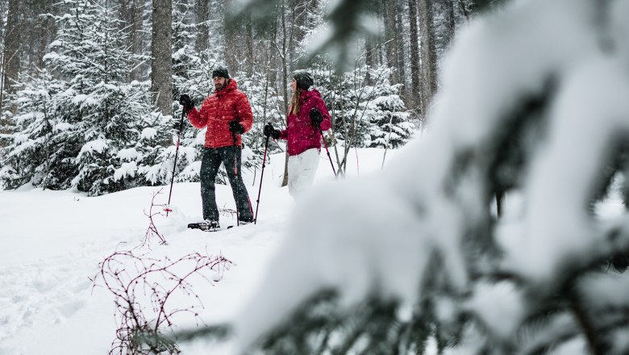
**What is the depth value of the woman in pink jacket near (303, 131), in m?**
4.95

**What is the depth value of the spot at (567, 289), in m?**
1.34

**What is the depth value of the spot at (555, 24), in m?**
1.35

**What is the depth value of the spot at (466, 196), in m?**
1.41

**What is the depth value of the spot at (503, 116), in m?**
1.37

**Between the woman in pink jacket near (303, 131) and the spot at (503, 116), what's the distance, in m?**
3.66

